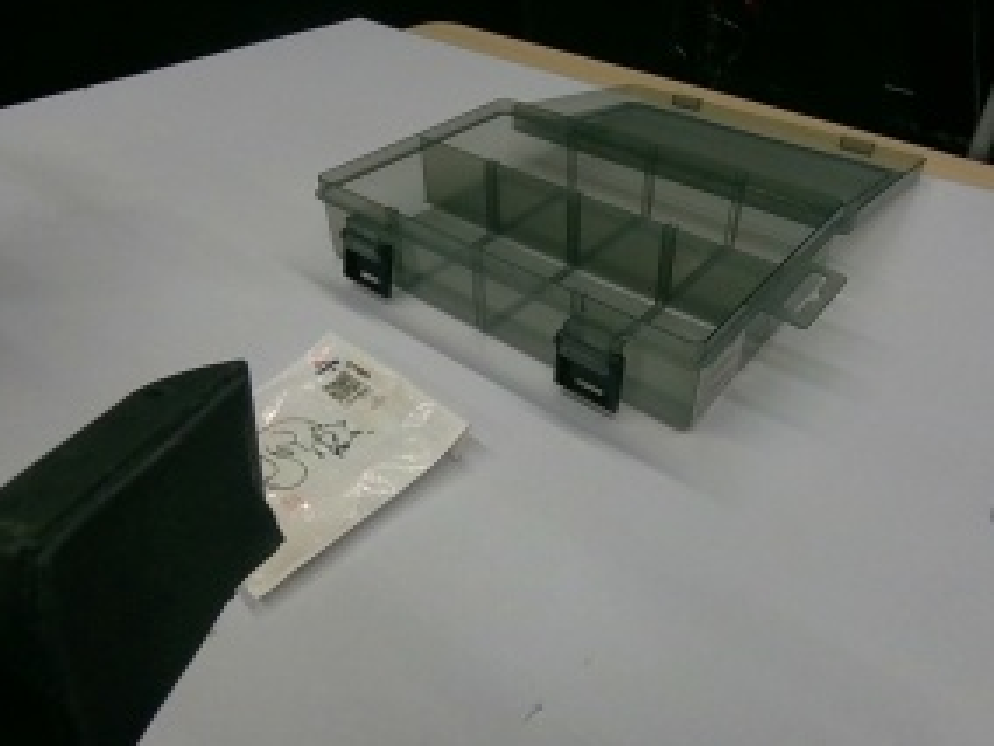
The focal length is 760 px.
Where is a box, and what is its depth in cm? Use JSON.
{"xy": [544, 239], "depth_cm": 35.9}
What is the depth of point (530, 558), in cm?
22.9
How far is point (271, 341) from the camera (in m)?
0.310
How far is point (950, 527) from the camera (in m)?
0.241
